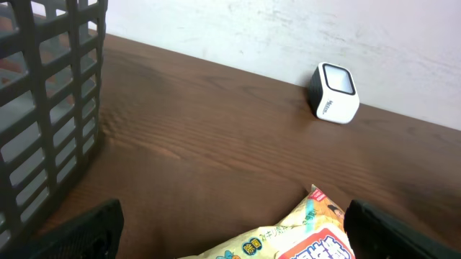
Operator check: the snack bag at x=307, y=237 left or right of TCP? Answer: right
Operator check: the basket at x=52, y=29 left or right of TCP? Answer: left
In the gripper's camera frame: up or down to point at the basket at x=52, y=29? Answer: up
